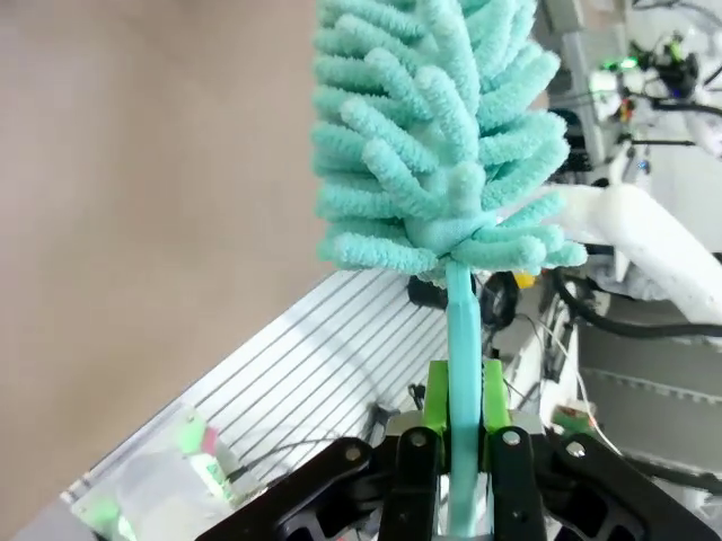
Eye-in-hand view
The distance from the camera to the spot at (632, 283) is 180.9 centimetres.
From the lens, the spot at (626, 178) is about 173.4 centimetres away.
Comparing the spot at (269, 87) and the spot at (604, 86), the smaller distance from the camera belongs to the spot at (269, 87).
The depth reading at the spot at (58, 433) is 26.5 centimetres.
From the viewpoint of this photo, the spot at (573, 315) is 109.1 centimetres away.
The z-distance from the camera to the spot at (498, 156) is 11.1 centimetres.
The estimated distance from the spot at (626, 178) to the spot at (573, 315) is 114.1 centimetres.
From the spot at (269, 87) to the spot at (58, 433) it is 37.7 centimetres.
